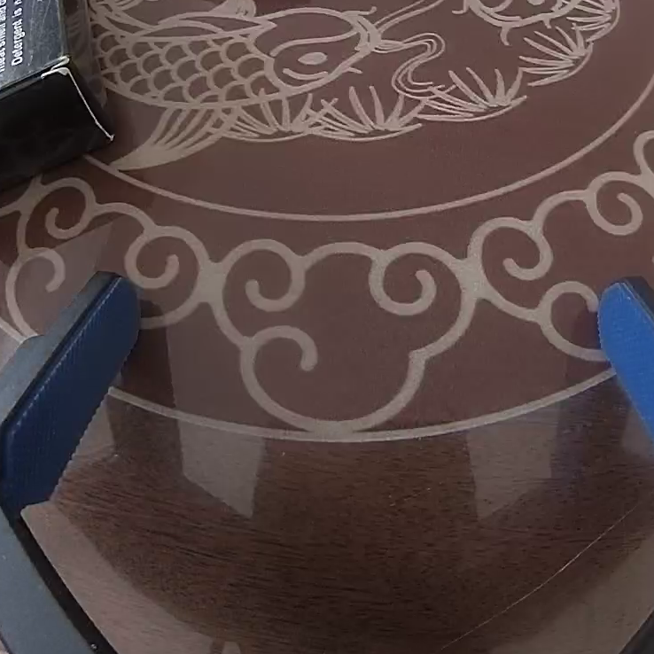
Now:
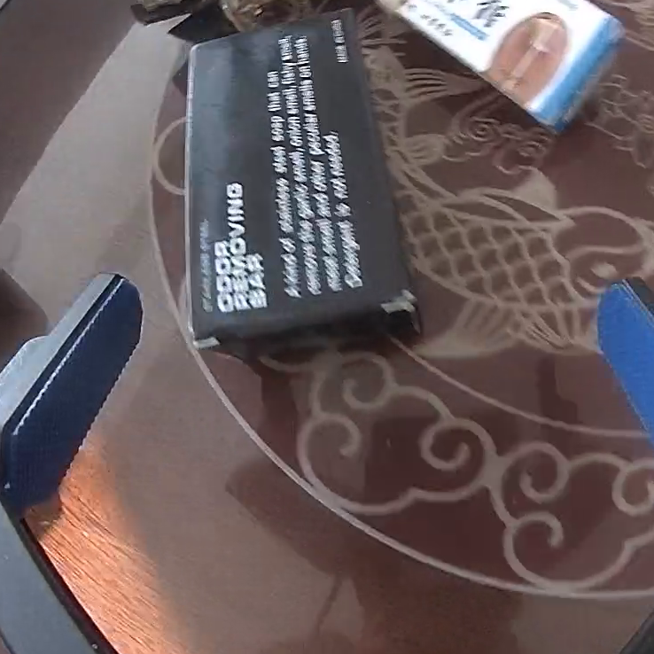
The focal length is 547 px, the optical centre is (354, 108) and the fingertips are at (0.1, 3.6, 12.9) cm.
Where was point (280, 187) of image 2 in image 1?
out of view
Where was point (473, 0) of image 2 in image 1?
out of view
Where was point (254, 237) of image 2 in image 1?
out of view
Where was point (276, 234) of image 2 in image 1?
out of view
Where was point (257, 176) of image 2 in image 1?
out of view
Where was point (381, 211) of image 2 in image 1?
[47, 4]
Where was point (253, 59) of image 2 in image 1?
out of view
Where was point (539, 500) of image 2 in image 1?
[273, 310]
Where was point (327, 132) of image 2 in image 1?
out of view
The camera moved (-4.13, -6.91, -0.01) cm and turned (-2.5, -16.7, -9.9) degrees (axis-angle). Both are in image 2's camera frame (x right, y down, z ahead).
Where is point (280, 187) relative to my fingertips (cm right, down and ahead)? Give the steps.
Match in image 1: out of view, so can't triangulate
Depth ≈ 14.7 cm
Right of the camera = (x - centre x) * depth / focal length = (280 - 354) * 14.7 / 547 = -2.0 cm
Down from the camera = (y - centre y) * depth / focal length = (187 - 108) * 14.7 / 547 = 2.1 cm
From the fingertips = (right, down, depth) - fingertips = (-2.0, 2.1, 14.7) - (0.1, 3.6, 12.9) = (-2.1, -1.5, 1.8) cm
Between the fingers? no
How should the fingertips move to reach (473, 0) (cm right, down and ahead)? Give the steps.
Match in image 1: out of view, so can't triangulate
Depth ≈ 18.3 cm
Right of the camera = (x - centre x) * depth / focal length = (473 - 354) * 18.3 / 547 = 4.0 cm
Down from the camera = (y - centre y) * depth / focal length = (0 - 108) * 18.3 / 547 = -3.6 cm
From the fingertips = (right, down, depth) - fingertips = (4.0, -3.6, 18.3) - (0.1, 3.6, 12.9) = (3.9, -7.2, 5.4) cm
Between the fingers? no
